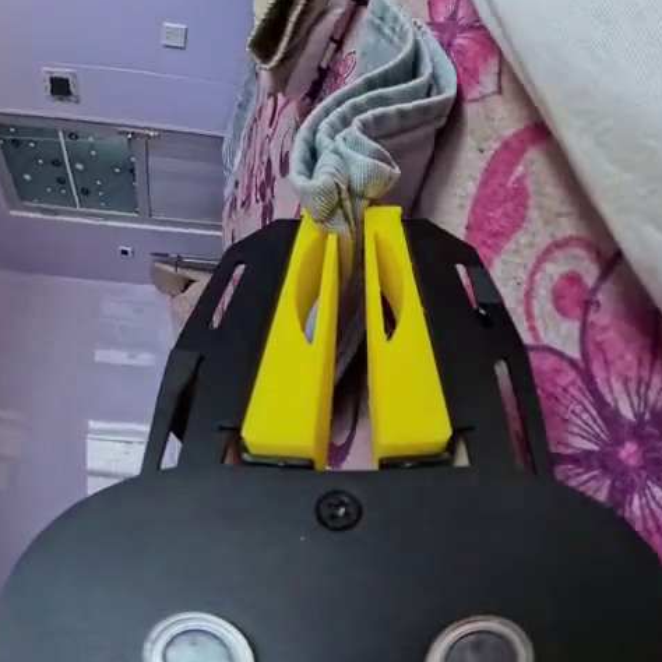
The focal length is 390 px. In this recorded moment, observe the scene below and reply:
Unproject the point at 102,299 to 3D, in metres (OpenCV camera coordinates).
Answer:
(-1.684, -0.142, 2.681)

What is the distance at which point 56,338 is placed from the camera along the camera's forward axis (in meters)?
2.471

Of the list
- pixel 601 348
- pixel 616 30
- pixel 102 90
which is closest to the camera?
pixel 616 30

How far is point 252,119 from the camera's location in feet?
2.913

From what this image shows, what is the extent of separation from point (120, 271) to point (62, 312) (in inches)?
21.77

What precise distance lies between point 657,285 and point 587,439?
67 mm

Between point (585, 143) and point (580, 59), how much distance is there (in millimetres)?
19

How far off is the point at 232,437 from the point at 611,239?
117mm

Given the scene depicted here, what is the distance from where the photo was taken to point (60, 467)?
2.219 meters

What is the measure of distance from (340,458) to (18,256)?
3060 millimetres

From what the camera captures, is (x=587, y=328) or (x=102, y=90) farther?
(x=102, y=90)

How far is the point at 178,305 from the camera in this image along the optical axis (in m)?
2.593

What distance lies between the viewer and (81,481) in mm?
2241

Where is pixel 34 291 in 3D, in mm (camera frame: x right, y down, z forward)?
(-2205, -142, 2498)

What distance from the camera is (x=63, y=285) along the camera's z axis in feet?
8.520

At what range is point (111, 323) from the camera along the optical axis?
265.2cm

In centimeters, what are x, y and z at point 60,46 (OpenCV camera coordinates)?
(-109.2, -99.4, 104.3)

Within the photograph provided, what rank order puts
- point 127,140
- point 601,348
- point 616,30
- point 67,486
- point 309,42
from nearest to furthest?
1. point 616,30
2. point 601,348
3. point 309,42
4. point 127,140
5. point 67,486

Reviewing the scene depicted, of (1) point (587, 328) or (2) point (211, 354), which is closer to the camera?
(2) point (211, 354)

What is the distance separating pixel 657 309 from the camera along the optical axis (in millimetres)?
89

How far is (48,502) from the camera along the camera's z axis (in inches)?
83.13

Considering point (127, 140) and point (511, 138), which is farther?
point (127, 140)
